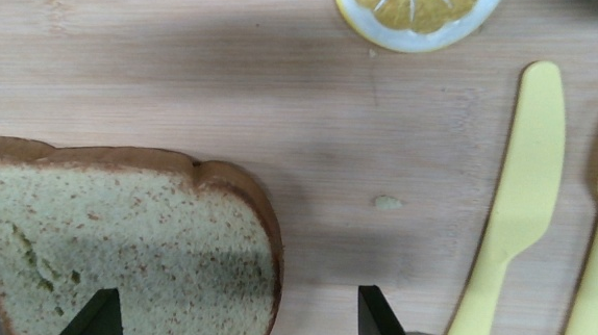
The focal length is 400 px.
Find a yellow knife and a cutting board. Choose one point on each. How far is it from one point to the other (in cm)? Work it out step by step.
Yellow knife: at (525, 199), depth ≈ 15.5 cm
Cutting board: at (154, 20), depth ≈ 15.3 cm
Difference across the image ≈ 15.9 cm
Depth difference = 15.5 - 15.3 = 0.2 cm
Straight-line distance = sqrt(difference across the image^2 + depth difference^2) = sqrt(15.9^2 + 0.2^2) = 15.9 cm
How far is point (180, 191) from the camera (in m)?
0.162
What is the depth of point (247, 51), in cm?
15.2
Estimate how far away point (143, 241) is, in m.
0.174
